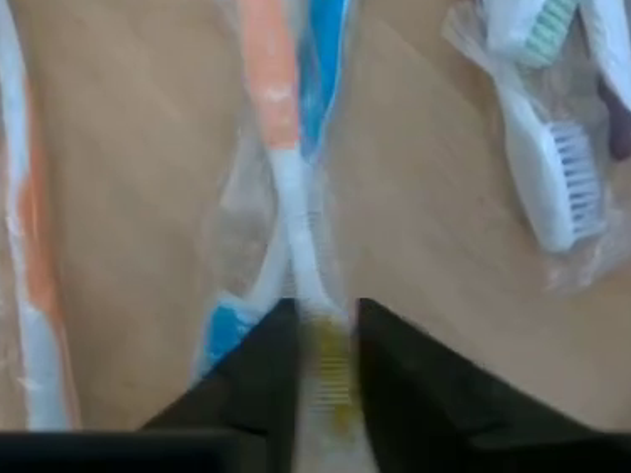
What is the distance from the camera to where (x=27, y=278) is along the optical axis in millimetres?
111

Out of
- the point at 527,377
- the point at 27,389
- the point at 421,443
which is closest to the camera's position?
the point at 421,443

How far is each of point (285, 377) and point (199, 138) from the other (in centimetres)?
7.3

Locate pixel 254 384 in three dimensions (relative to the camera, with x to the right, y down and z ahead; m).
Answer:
(-0.008, 0.018, 0.068)

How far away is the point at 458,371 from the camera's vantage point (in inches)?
2.93

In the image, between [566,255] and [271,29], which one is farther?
[566,255]

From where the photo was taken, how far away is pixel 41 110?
12.2cm

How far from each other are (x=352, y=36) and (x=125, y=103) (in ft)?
0.19

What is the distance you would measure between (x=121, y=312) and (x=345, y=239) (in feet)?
0.18

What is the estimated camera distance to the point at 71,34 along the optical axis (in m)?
0.12

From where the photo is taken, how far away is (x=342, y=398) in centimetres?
11.7

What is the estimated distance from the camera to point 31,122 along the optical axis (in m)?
0.11

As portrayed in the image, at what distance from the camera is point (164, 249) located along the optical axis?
0.404 ft

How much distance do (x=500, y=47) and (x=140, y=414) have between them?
11.5 cm

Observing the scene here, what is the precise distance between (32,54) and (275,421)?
109mm

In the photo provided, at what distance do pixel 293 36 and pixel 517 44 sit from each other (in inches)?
1.97

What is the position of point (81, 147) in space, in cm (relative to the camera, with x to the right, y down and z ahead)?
(-5.5, -2.1, 12.2)

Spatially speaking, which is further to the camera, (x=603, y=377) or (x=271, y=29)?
(x=603, y=377)

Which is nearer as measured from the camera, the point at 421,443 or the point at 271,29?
the point at 421,443

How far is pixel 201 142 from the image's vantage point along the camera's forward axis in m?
0.13

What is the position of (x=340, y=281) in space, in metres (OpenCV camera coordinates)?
(0.006, 0.011, 0.128)

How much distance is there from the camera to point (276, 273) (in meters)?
0.12

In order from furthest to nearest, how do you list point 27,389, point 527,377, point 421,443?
point 527,377 > point 27,389 > point 421,443
